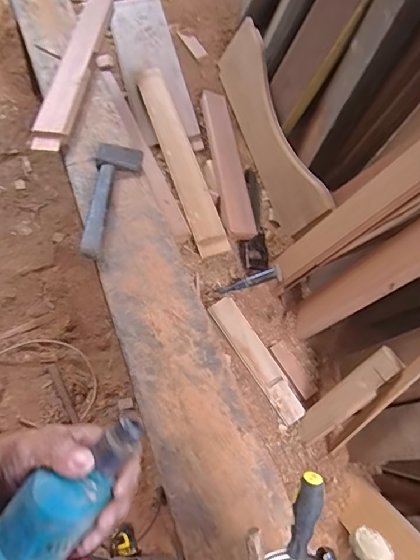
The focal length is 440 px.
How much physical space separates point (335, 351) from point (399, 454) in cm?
29.2

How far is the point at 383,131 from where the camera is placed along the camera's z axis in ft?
3.741

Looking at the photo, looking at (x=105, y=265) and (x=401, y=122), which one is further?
(x=401, y=122)

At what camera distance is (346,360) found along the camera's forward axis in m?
1.112

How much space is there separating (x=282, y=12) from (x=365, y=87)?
1.418 feet

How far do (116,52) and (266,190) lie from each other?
2.493 feet

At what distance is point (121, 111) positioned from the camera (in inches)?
55.44

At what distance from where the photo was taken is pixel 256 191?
1.405 metres

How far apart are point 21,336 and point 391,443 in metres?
1.189

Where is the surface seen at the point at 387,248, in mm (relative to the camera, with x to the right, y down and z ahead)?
(372, -65, 919)

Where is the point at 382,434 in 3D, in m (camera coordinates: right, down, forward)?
(0.382, 0.341, 0.970)

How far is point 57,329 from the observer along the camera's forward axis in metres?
1.538

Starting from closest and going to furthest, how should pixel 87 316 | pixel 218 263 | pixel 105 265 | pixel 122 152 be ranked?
pixel 105 265 < pixel 122 152 < pixel 218 263 < pixel 87 316

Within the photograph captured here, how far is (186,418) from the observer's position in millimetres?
784

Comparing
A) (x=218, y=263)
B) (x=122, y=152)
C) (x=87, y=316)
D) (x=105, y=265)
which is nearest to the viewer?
(x=105, y=265)

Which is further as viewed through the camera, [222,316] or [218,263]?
[218,263]

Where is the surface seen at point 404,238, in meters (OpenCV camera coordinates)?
(0.389, -0.083, 0.877)

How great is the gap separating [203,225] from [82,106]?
1.489 ft

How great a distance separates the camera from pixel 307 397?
3.803 feet

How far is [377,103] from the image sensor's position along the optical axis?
1107 millimetres

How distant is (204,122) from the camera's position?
4.840ft

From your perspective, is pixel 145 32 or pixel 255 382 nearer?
pixel 255 382

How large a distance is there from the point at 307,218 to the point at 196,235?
0.344m
